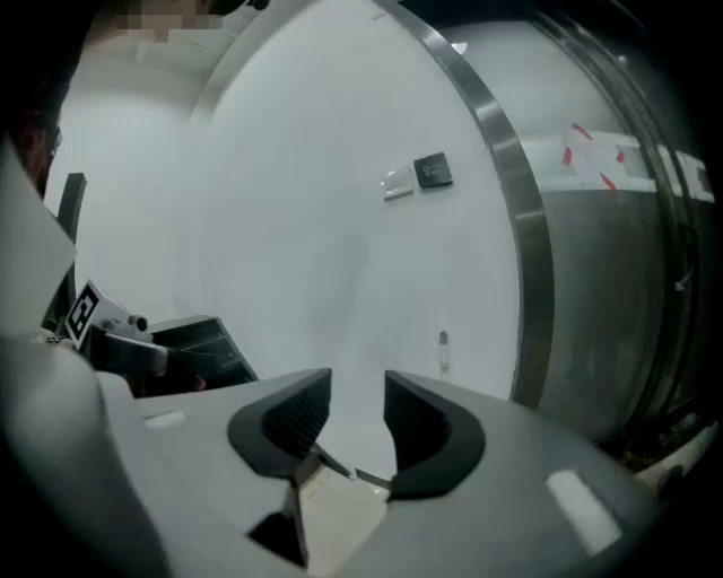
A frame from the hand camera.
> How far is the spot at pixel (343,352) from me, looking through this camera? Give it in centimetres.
55.2
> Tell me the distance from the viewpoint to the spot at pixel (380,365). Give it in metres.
0.497
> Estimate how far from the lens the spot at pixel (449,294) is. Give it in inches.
15.6
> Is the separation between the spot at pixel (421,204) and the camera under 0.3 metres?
Nope
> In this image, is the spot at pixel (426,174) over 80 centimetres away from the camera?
Nope
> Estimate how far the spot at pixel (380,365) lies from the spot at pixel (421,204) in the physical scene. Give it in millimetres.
479
